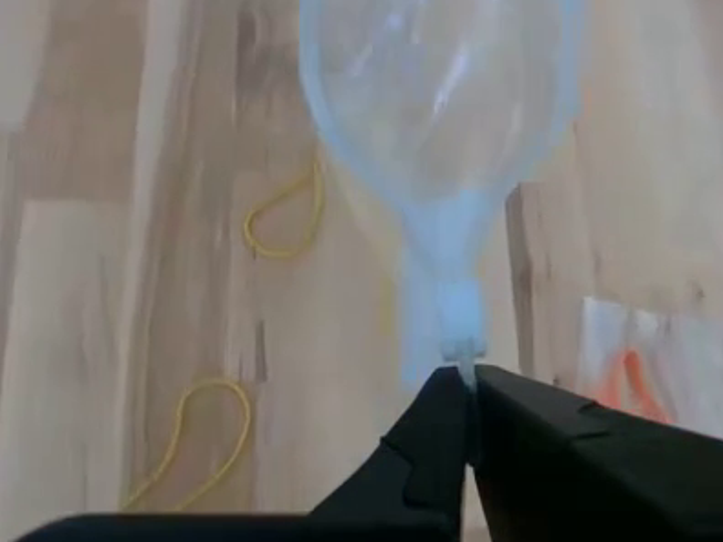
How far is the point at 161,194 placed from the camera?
0.915 ft

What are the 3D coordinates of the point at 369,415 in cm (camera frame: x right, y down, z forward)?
(0.4, 6.3, 25.8)

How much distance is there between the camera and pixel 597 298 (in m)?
0.286

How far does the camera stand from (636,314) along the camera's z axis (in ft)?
0.933

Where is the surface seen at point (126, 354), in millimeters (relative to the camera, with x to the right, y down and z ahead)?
(-98, 36, 256)

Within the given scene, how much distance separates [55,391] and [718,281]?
1.046ft

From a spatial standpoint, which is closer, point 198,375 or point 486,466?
point 486,466

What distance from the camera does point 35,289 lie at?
0.260 m

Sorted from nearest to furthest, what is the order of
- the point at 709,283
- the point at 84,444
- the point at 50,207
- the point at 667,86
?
the point at 84,444 → the point at 50,207 → the point at 709,283 → the point at 667,86

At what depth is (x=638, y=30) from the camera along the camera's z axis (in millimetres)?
339

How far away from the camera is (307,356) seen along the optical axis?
0.263 m

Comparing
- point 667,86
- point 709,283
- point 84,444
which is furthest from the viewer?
point 667,86

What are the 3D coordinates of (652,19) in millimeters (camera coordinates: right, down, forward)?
(174, -151, 343)

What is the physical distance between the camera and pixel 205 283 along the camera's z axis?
0.881ft

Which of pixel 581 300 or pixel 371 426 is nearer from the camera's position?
pixel 371 426

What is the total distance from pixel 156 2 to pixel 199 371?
189 millimetres

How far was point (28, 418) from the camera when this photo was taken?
0.244 meters

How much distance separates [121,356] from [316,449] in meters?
0.091

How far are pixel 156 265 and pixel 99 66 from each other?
10.5 centimetres

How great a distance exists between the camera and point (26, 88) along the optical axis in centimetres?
28.7

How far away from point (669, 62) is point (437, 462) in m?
0.349

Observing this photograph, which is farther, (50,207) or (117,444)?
(50,207)

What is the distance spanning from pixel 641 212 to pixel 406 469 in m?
0.283
